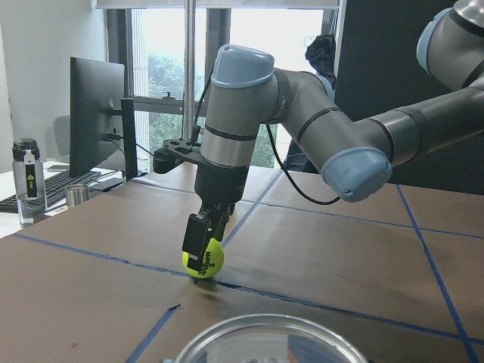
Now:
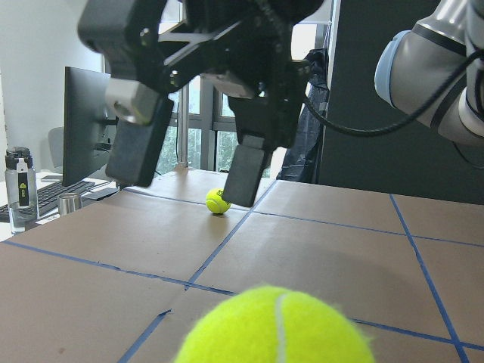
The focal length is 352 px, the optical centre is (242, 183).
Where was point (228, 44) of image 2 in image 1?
moved
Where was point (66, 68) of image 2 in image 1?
[72, 59]
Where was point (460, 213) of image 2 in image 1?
[467, 205]
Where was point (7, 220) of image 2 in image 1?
[16, 211]
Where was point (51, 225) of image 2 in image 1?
[60, 218]
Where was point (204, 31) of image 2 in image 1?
moved
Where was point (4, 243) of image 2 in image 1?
[15, 235]
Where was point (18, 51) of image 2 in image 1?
[21, 39]
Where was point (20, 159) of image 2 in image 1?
[28, 151]
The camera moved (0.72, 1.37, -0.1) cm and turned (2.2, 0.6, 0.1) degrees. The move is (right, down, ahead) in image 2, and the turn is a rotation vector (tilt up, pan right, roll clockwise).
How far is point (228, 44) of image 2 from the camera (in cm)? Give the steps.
Same point in image 1: it moved, so can't triangulate
Estimated depth ≈ 24.8 cm
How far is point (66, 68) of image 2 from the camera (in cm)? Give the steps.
Same point in image 1: (72, 59)
Lens distortion: small
With the camera's turn undone = (72, 59) rotated by (-2.2, -0.6, -0.1) degrees = (69, 74)
Shift in y = 74 − 68 = 6 px, too small to triangulate
Estimated depth ≈ 89.2 cm
